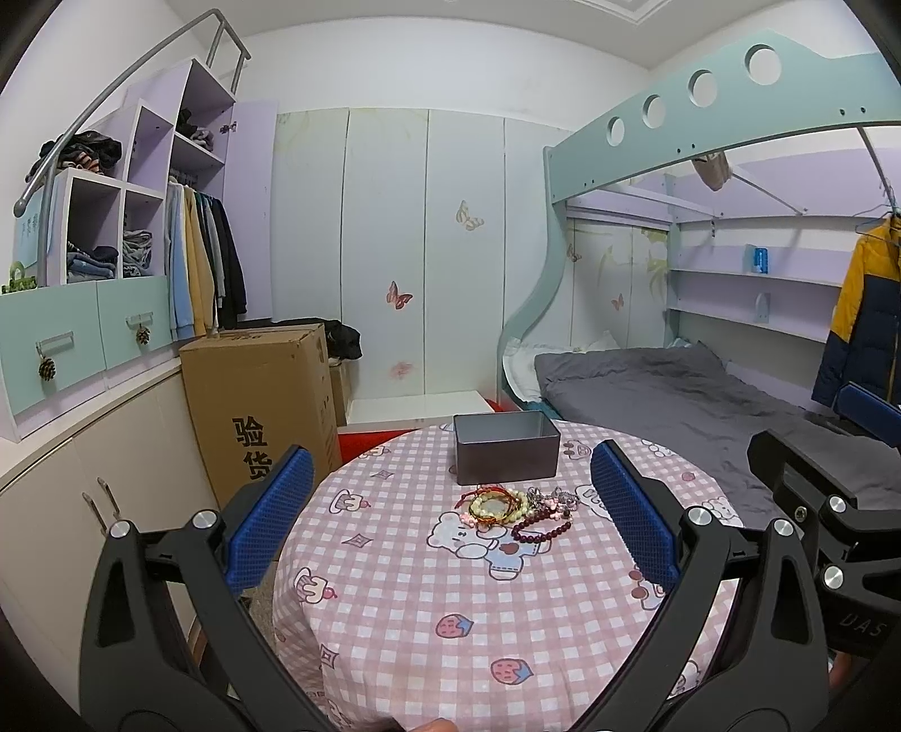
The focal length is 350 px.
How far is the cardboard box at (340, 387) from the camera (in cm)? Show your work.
True size ~ 27.0 cm
Opposite edges: (337, 358), (345, 425)
Size in pixels = sqrt((345 - 337)**2 + (425 - 358)**2) = 67 px
Distance from the camera = focal length * true size / size in pixels = 350 * 27.0 / 67 = 141.0 cm
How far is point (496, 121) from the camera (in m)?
1.513
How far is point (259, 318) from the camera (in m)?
1.419
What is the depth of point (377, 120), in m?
1.409
